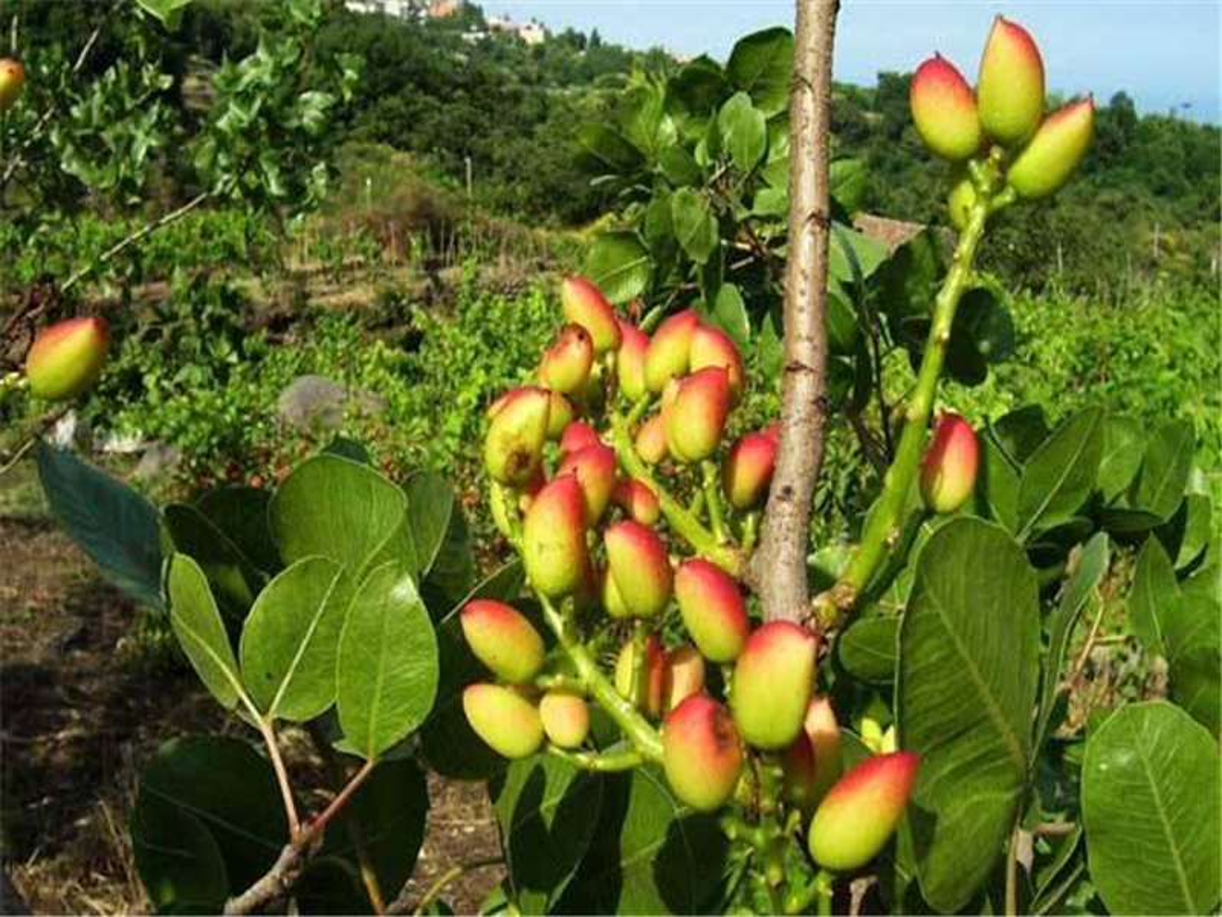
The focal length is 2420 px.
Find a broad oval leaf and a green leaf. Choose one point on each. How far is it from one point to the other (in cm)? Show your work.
Broad oval leaf: at (385, 662), depth ≈ 45.0 cm
Green leaf: at (1066, 624), depth ≈ 44.6 cm
Offset across the image ≈ 12.6 cm
Depth offset = 45.0 − 44.6 = 0.4 cm
Straight-line distance = √(offset across the image² + depth offset²) = √(12.6² + 0.4²) = 12.6 cm
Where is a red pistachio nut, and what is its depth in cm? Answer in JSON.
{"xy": [1010, 84], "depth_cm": 45.2}
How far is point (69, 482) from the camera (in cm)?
51.6
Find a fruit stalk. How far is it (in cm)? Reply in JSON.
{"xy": [912, 427], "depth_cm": 45.4}
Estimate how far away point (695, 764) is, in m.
0.409
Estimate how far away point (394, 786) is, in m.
0.511
